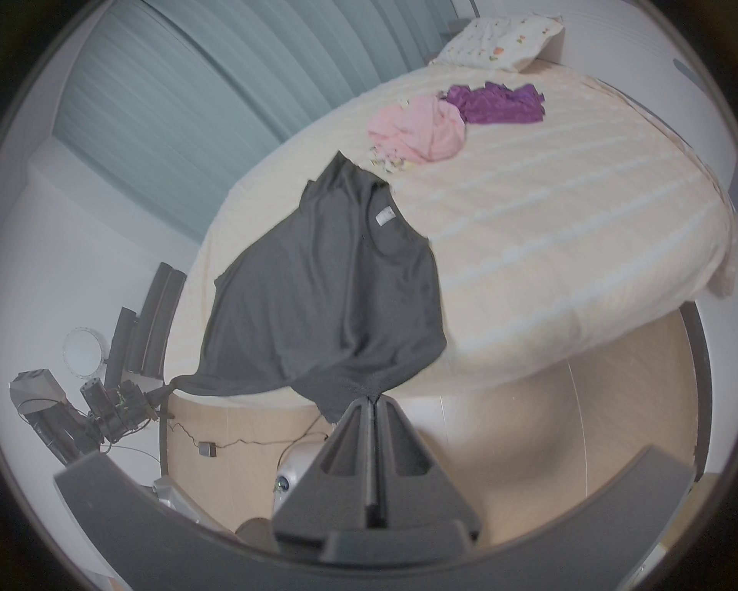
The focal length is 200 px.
Query: Tell me which of the surface at column 239, row 354 and the surface at column 477, row 247 is more distant from the lens. Answer in a sentence.
Result: It would be the surface at column 239, row 354.
Query: When you look at this photo, can you tell me which of the two, the surface at column 270, row 312 or the surface at column 266, row 137, is positioned farther away from the camera that took it? Answer in a sentence.
Result: The surface at column 266, row 137 is further away.
Query: The surface at column 502, row 160 is how far from the camera? Answer in a sentence.
Result: I'd estimate 26.6 cm.
Query: Is the surface at column 331, row 272 less than 10 cm from the camera?
Result: no
